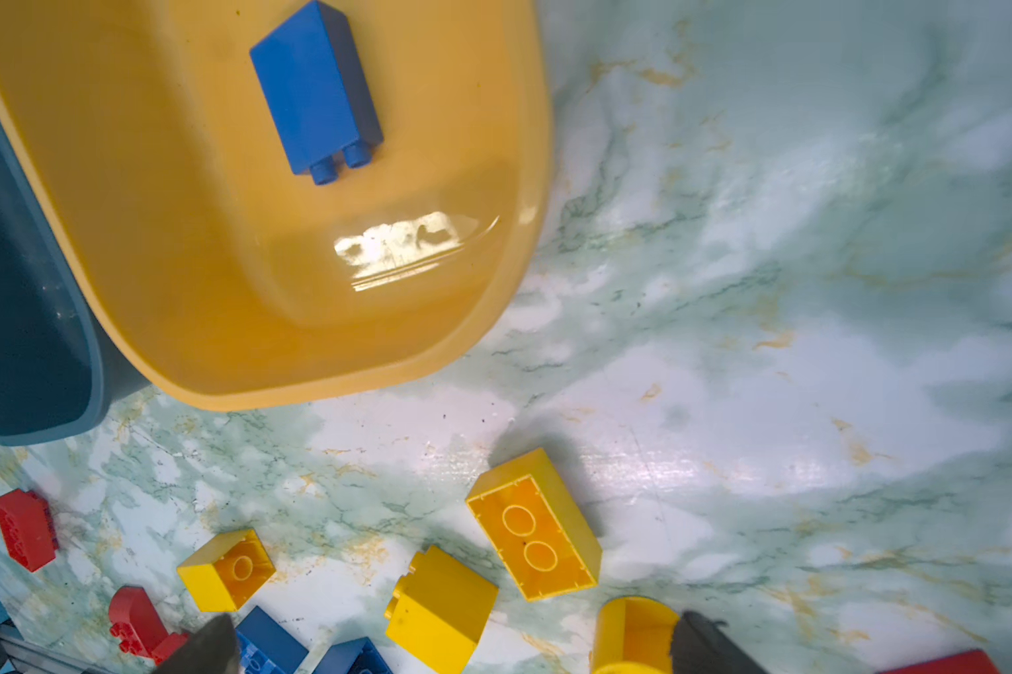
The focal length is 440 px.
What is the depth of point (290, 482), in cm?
24.7
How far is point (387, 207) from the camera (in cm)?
16.5
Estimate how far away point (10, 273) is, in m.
0.254
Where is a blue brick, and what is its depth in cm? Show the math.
Location: (305, 59)
Edge pixels: (269, 110), (364, 77)
Size in pixels = sqrt((364 - 269)^2 + (110 - 77)^2) = 101 px
True size ≈ 3.4 cm
Depth = focal length * true size / size in pixels = 440 * 3.4 / 101 = 14.8 cm
